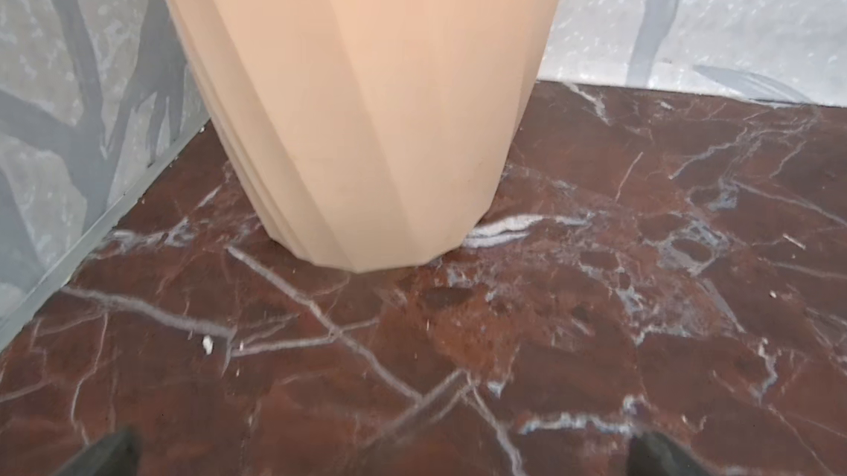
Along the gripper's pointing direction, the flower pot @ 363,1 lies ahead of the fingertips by 10.7 centimetres.
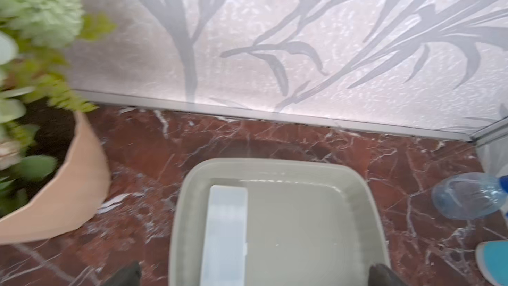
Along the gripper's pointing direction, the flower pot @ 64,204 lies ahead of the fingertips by 15.1 centimetres.
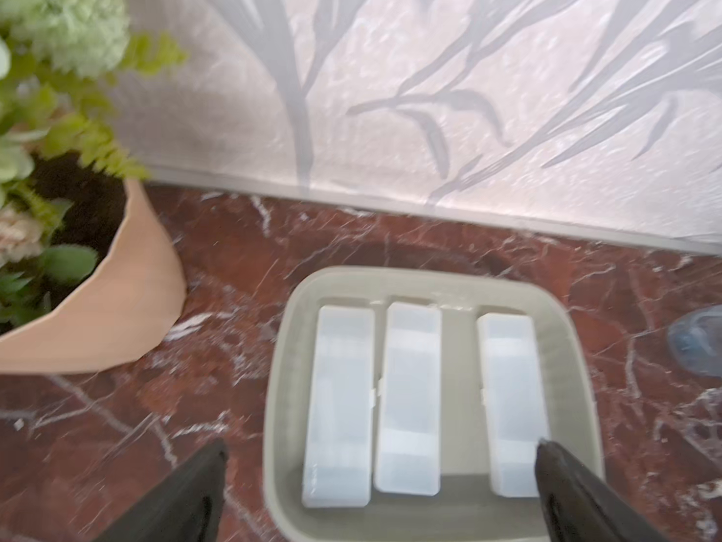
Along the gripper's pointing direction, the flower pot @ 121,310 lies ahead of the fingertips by 16.4 centimetres.
